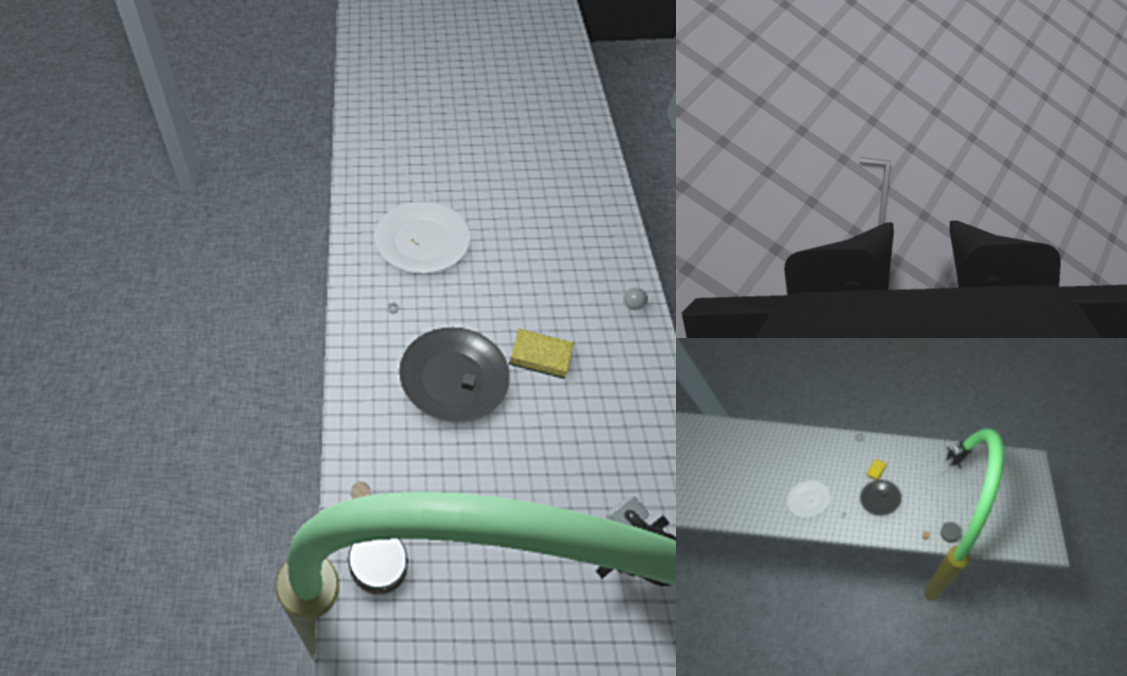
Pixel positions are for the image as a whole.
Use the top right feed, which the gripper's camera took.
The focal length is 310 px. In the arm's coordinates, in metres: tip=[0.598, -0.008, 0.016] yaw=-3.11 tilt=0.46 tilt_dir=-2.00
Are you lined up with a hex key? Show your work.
Hex key: pixel (885, 184)
Spot straight below the gripper: (904, 222)
Error right in the image: about -0.010 m
Error up in the image: about 0.019 m
Image right, in the arm's axes = (cos(yaw), sin(yaw)) = (cos(-3.11), sin(-3.11)) = (-1.000, -0.032)
Image up, in the arm's axes = (-sin(yaw), cos(yaw)) = (0.032, -1.000)
Move = error right * image right + error up * image up = -0.010 * (-1.000, -0.032) + 0.019 * (0.032, -1.000) = (0.011, -0.019) m
Target = tip + move = (0.598, -0.008) + (0.011, -0.019) = (0.609, -0.027) m
Length of the move = sqrt(0.011^2 + (-0.019)^2) = 0.022 m
Lined up (within 0.02 m)? 0.022 >= 0.02, so no
